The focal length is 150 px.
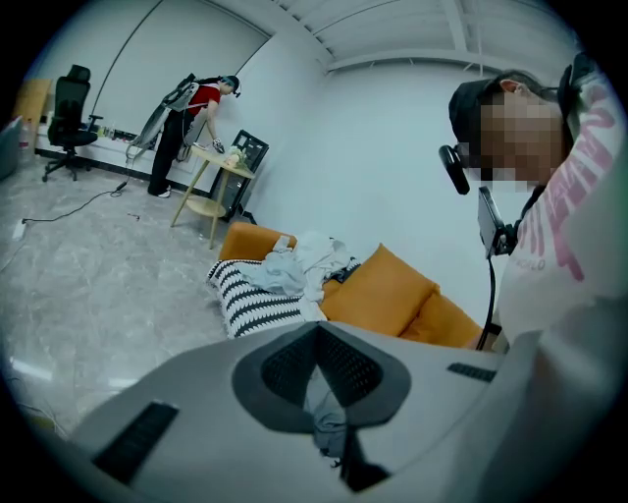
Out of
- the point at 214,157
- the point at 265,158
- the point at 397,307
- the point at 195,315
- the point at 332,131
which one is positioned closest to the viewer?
the point at 397,307

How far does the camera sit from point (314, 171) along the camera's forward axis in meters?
1.173

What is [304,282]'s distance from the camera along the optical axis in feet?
2.173

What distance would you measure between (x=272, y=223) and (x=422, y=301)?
1390 millimetres

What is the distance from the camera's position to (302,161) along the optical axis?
4.271 feet

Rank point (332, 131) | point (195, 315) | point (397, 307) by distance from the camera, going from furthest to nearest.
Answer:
point (332, 131) → point (195, 315) → point (397, 307)

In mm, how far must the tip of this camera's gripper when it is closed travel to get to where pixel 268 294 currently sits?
503

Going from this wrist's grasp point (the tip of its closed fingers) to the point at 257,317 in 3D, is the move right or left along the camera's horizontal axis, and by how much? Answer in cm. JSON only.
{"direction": "left", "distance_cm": 19.9}

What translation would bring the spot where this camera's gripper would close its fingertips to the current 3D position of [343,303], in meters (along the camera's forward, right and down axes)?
(0.479, 0.116, 0.166)

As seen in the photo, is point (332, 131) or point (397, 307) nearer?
point (397, 307)

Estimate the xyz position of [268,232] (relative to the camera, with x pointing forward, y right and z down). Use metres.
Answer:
(0.693, -0.221, -0.088)

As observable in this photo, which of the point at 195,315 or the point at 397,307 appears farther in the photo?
the point at 195,315

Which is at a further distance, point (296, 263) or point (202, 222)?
point (202, 222)

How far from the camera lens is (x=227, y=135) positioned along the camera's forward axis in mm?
1210

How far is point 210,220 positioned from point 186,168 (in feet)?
2.342

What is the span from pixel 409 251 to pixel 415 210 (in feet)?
0.697

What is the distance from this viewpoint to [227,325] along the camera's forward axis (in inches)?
18.20

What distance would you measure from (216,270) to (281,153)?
1656mm

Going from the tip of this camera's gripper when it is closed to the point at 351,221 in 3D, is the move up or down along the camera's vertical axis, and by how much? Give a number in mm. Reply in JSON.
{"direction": "up", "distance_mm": 231}

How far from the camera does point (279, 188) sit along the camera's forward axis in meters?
1.494

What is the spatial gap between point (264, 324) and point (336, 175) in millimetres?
1033

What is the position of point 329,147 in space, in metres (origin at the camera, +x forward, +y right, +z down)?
(1.101, 0.128, -0.870)

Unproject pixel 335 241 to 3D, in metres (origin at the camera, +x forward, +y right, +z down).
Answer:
(0.807, 0.116, -0.052)

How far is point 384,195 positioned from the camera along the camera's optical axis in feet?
2.508

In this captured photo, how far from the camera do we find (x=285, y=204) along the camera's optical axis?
1371mm

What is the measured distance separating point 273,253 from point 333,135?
116.0 cm

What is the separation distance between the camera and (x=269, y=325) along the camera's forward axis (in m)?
0.455
